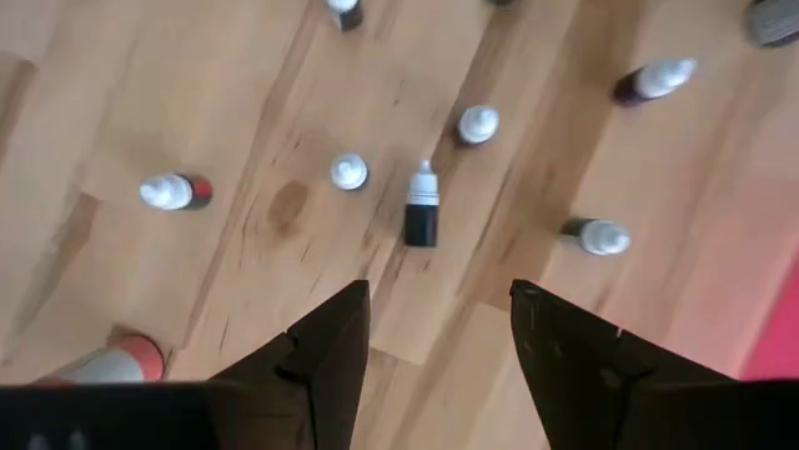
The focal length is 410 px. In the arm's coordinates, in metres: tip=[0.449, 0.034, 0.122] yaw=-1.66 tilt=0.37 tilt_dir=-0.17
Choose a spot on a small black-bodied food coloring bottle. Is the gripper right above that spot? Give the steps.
Small black-bodied food coloring bottle: pixel (422, 209)
Where the gripper would land: (417, 258)
Error right in the picture ≈ 0.002 m
Error up in the picture ≈ 0.027 m
Picture right, in the arm's axes = (cos(yaw), sin(yaw)) = (cos(-1.66), sin(-1.66)) = (-0.089, -0.996)
Picture up, in the arm's axes = (-sin(yaw), cos(yaw)) = (0.996, -0.089)
Move = error right × picture right + error up × picture up = 0.002 × (-0.089, -0.996) + 0.027 × (0.996, -0.089) = (0.027, -0.004) m
Target = tip + move = (0.449, 0.034) + (0.027, -0.004) = (0.476, 0.030) m
Length of the move = √(0.027² + (-0.004)²) = 0.027 m
Lined up (within 0.02 m)? 0.027 ≥ 0.02, so no
